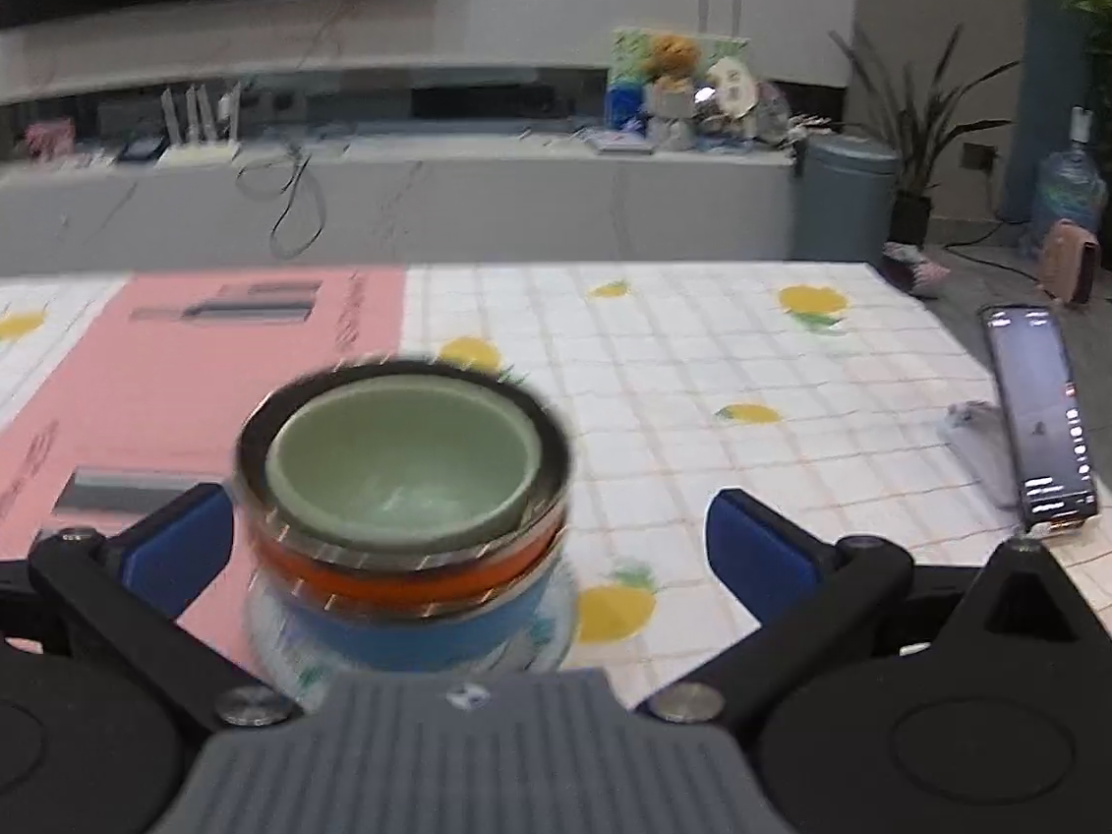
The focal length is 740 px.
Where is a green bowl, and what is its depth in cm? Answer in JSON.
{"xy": [398, 460], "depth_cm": 28.4}
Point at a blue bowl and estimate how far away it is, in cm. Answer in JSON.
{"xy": [464, 637], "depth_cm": 24.4}
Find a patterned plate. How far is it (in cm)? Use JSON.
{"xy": [295, 660], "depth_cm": 28.7}
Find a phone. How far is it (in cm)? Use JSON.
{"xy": [1043, 420], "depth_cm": 37.3}
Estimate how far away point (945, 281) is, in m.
1.797
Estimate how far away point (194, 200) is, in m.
1.629
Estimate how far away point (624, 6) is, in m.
1.769
